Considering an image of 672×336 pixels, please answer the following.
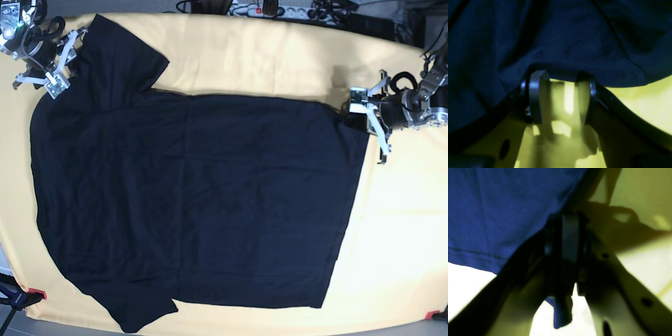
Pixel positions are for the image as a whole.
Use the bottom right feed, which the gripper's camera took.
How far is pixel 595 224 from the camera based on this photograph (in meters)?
0.135

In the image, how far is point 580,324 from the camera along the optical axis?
0.192 metres

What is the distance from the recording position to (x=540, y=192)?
14.5cm

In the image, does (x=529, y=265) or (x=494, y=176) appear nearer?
(x=529, y=265)

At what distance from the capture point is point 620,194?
0.124m

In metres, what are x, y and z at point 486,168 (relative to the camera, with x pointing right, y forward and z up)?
(-0.062, 0.161, 0.071)

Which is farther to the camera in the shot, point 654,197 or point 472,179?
point 472,179

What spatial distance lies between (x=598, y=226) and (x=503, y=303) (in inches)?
3.58

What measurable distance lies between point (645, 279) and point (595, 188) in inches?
2.90

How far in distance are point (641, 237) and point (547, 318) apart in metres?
0.136

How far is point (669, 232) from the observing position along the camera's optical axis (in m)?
0.119

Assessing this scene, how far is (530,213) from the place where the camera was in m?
0.158

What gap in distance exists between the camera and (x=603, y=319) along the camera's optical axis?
0.087m

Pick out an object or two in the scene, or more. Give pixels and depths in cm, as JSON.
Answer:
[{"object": "T-shirt", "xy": [468, 173], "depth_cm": 17.5}]

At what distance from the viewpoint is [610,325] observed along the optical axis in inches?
3.08

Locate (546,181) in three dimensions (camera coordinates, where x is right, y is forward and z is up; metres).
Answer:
(-0.010, 0.138, 0.051)

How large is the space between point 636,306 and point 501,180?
0.469 ft

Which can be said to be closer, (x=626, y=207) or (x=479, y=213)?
(x=626, y=207)
